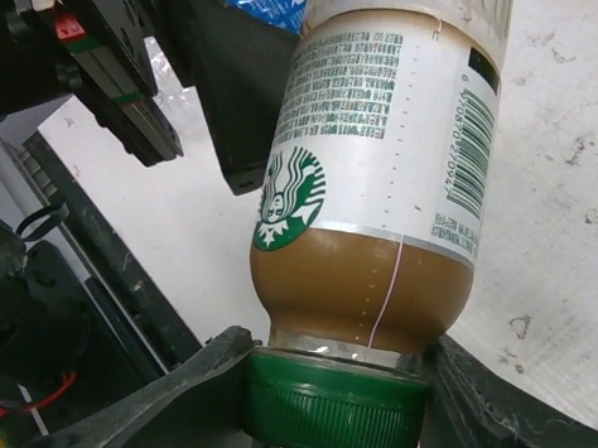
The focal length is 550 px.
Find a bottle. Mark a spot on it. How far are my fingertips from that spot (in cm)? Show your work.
Where the fingertips would meet: pixel (335, 340), depth ≈ 14.9 cm
Bottle: pixel (367, 229), depth ≈ 10.4 cm
Forward = object depth − fingertip depth = 10.4 − 14.9 = -4.5 cm
Right of the fingertips ≈ 0.7 cm
Down from the fingertips ≈ -2.7 cm
Distance = √(forward² + right² + down²) = √((-4.5)² + 0.7² + (-2.7)²) = 5.3 cm
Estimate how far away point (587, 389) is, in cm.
28.2
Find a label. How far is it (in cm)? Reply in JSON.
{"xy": [382, 141], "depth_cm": 10.8}
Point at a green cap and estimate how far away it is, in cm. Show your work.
Position in the image: (337, 409)
Edges: (247, 392), (421, 424)
Size in pixels = √((421 − 247)² + (424 − 392)²) = 177 px
Actual size ≈ 3.6 cm
Distance from the camera = focal length × actual size / size in pixels = 550 × 3.6 / 177 = 11.2 cm
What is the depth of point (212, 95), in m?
0.196
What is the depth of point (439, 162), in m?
0.110
